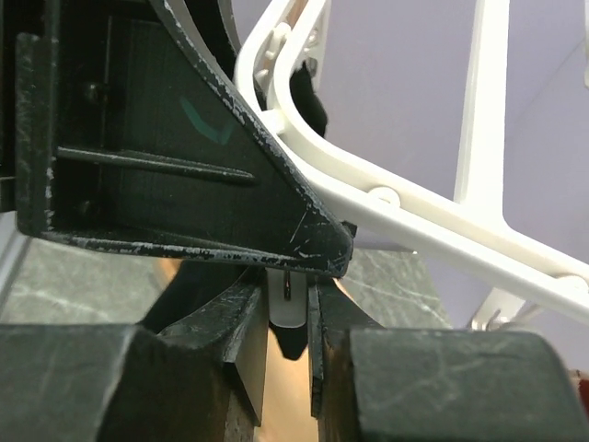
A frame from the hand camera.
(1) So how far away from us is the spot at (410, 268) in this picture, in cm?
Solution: 75 cm.
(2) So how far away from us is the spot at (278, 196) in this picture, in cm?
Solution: 10 cm.
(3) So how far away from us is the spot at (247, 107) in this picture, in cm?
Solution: 9 cm.
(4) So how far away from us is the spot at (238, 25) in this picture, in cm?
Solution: 42 cm.
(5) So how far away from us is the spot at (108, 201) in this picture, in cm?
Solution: 10 cm.
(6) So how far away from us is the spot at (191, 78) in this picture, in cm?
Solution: 9 cm.
